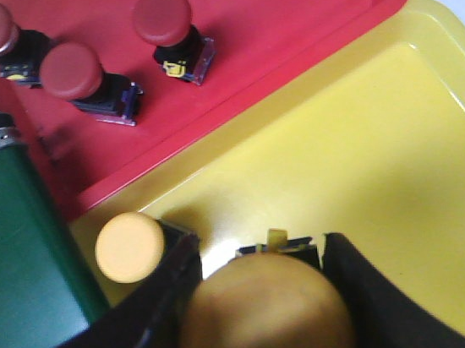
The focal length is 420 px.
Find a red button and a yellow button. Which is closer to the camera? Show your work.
Red button: at (161, 13), depth ≈ 26.2 cm
Yellow button: at (130, 243), depth ≈ 23.3 cm
Depths: 23.3 < 26.2
Answer: yellow button
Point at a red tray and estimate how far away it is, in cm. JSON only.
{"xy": [276, 15], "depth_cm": 33.9}
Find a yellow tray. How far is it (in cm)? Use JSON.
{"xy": [396, 146], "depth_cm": 30.6}
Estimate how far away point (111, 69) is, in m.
0.340
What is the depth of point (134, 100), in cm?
31.4
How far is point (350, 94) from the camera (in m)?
0.320
